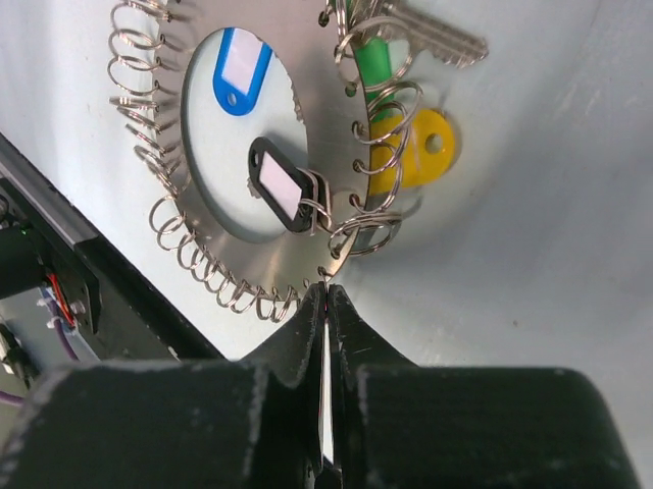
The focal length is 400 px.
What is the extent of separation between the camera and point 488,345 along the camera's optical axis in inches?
5.19

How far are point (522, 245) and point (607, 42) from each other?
0.053m

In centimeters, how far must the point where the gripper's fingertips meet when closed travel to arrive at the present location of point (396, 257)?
2.9

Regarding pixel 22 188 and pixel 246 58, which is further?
pixel 22 188

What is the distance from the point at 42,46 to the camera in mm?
268

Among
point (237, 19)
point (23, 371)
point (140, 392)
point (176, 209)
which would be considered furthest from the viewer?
point (23, 371)

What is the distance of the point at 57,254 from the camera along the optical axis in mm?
350

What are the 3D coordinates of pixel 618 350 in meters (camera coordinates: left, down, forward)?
(-0.079, 0.028, 0.108)

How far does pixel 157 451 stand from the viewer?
0.030 m

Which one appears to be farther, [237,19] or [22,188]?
[22,188]

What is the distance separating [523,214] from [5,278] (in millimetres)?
416

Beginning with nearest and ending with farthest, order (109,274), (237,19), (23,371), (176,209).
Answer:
(237,19) < (176,209) < (109,274) < (23,371)

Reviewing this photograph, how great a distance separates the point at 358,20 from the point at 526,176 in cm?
6.8

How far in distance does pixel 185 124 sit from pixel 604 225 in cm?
18.0

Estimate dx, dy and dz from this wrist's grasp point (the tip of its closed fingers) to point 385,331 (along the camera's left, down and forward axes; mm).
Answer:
(-22, 16, 8)

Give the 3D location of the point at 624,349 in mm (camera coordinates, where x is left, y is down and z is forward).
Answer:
(-80, 28, 107)

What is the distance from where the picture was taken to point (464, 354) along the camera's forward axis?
0.138 meters

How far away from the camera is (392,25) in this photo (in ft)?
0.381

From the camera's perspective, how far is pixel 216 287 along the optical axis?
0.223m

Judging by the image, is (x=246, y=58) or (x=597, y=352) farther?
(x=246, y=58)

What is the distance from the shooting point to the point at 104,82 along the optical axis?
23.1 centimetres

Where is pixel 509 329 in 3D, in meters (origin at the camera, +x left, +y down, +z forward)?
(-0.056, 0.026, 0.125)

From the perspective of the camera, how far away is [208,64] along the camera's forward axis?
17.1cm

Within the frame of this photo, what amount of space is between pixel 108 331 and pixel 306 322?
32.4cm

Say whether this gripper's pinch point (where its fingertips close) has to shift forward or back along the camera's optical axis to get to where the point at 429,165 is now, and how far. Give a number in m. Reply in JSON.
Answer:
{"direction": "back", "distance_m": 0.027}

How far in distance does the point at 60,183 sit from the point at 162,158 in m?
0.178

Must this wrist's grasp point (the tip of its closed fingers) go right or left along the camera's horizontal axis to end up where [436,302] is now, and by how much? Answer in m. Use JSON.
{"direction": "right", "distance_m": 0.038}
